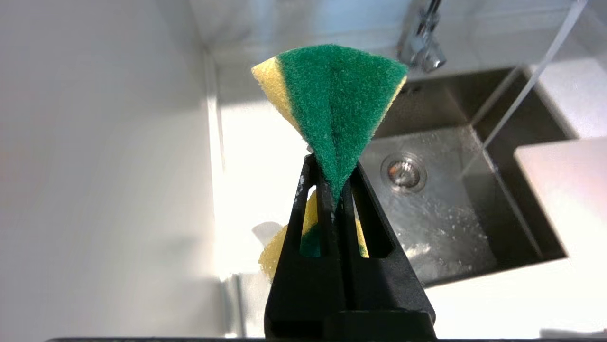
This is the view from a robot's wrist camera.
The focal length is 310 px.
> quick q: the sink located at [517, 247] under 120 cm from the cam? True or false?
True
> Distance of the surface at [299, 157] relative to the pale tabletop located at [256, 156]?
~7.3 cm
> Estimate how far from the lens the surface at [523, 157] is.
~53.0 cm
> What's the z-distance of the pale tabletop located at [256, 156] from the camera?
~51.6 cm
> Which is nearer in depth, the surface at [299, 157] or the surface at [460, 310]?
The surface at [460, 310]
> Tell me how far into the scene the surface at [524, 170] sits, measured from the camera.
~52.5 cm
